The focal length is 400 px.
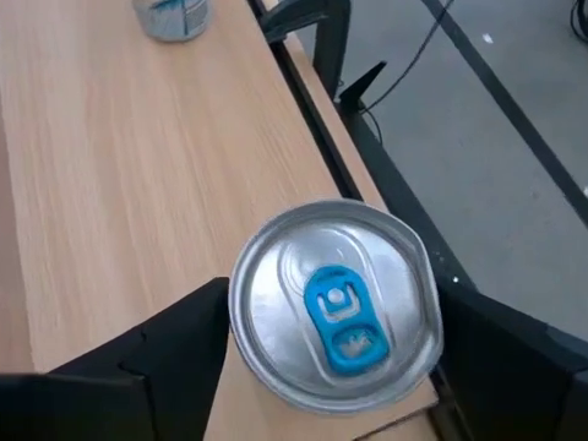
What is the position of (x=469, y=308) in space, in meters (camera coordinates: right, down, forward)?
(0.037, 0.019, 0.084)

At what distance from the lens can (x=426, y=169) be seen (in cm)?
130.9

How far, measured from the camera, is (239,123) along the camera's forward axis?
278mm

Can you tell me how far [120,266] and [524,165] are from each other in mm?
1423

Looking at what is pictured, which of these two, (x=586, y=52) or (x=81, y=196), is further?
(x=586, y=52)

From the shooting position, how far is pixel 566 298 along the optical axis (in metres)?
1.149

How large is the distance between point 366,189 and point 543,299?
1.115 m

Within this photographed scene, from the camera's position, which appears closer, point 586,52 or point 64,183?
point 64,183

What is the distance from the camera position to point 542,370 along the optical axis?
0.063m

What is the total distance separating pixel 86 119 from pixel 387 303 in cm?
26.0

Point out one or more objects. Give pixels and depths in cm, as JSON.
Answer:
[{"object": "shelf", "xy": [90, 184], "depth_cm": 25.5}, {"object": "canned beverage", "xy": [333, 320], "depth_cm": 9.3}]

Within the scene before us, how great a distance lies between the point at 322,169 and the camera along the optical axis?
10.40 inches

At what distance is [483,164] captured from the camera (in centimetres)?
132.6

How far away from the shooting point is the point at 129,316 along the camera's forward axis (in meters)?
0.222

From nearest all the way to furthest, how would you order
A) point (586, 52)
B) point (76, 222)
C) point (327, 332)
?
point (327, 332) < point (76, 222) < point (586, 52)

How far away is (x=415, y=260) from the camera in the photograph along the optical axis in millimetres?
100

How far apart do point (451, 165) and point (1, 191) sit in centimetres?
127.1

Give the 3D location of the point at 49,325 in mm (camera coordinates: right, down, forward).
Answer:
(-135, 58, 219)
